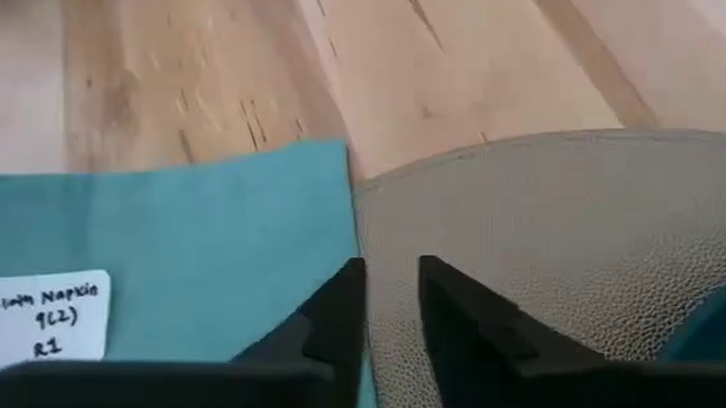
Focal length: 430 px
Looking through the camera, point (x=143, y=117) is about 0.201 m away.
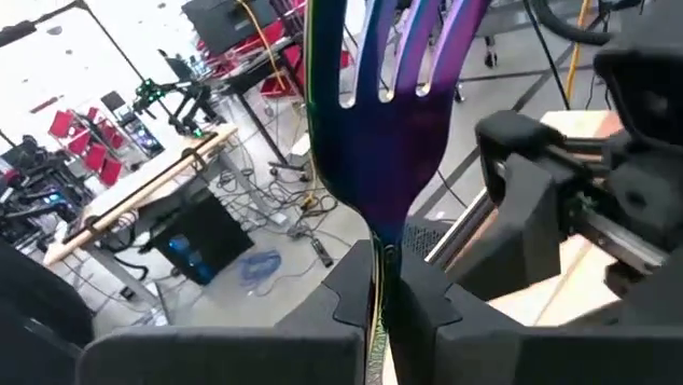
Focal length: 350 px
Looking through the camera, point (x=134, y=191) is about 2.025 m away.
